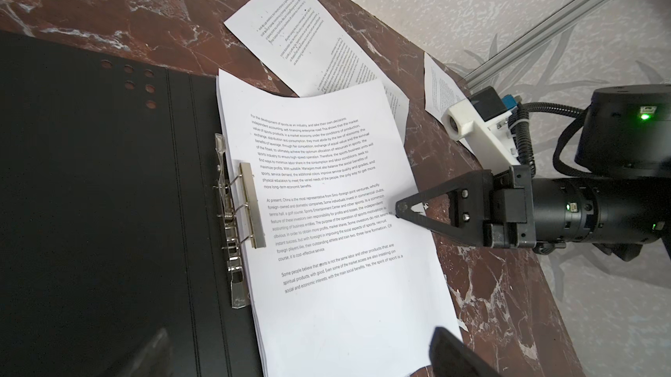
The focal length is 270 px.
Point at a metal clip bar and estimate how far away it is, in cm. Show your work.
Pixel: (252, 205)
Opposite edges: (245, 162), (259, 247)
Span in pixels = √((259 - 245)² + (247 - 162)²) = 86 px
Physical span ≈ 6.8 cm
Depth = focal length × physical span / span in pixels = 270 × 6.8 / 86 = 21.3 cm
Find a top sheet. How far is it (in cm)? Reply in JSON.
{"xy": [331, 284], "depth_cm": 25.6}
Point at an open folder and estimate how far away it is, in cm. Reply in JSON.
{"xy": [45, 203], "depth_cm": 16.2}
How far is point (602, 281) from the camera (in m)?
0.554
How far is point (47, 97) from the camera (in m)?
0.182
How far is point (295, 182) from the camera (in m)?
0.275
